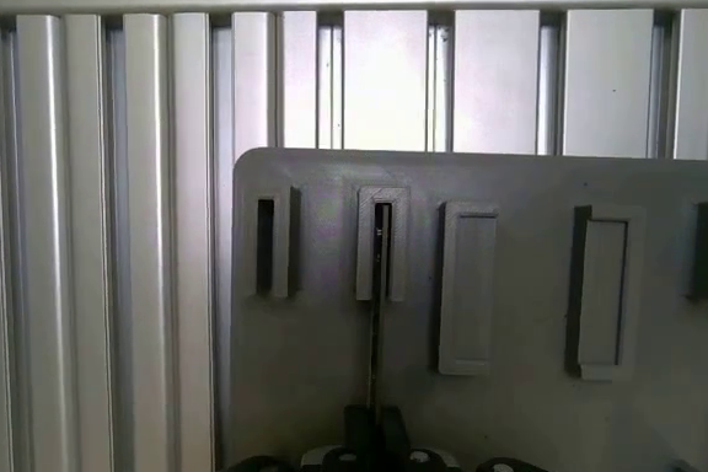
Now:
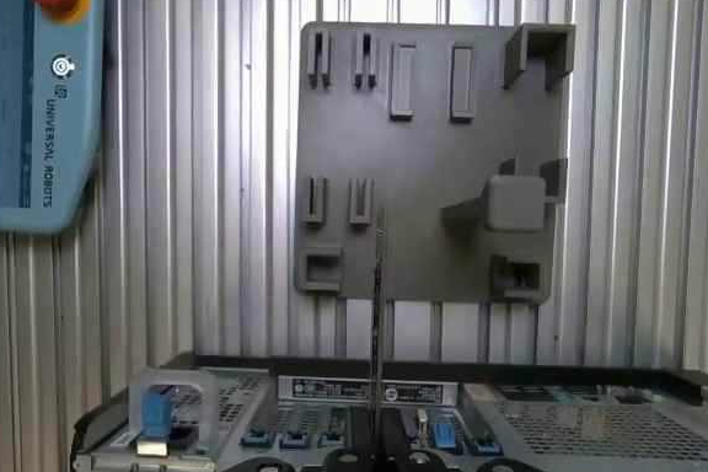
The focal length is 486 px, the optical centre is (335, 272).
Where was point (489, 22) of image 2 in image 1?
[654, 147]
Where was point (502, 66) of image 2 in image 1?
[689, 253]
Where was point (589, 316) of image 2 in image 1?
out of view
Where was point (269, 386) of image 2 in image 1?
out of view
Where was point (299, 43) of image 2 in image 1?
[229, 197]
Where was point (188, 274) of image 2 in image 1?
out of view
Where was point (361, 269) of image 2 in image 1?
out of view
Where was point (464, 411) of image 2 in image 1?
out of view
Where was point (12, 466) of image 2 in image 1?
out of view
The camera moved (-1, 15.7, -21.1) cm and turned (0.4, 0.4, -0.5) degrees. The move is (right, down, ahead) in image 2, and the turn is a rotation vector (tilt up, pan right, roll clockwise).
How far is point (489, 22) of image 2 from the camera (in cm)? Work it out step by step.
Same point in image 1: (654, 147)
Lens distortion: small
Without the rotation = (654, 147) rotated by (-0.4, -0.4, 0.5) degrees = (650, 154)
Disparity in x = 650 - 489 = 161 px
Pixels from centre = 650 - 335 = 315 px
Depth = (focal length × move right - pixels from centre × move ahead) / disparity = (486 × (-1) - 315 × (-21.1)) / 161 = (-486 - (-6646.5)) / 161 = 6160.5 / 161 = 38.3 cm
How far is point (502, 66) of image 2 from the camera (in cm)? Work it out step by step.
Same point in image 1: (689, 253)
Lens distortion: small
Without the rotation = (689, 253) rotated by (-0.4, -0.4, 0.5) degrees = (684, 260)
Disparity in y = 260 - 66 = 194 px
Pixels from centre = 260 - 272 = -12 px
Depth = (focal length × move down - pixels from centre × move ahead) / disparity = (486 × 15.7 - (-12) × (-21.1)) / 194 = (7630.2 - 253.2) / 194 = 7377 / 194 = 38.0 cm
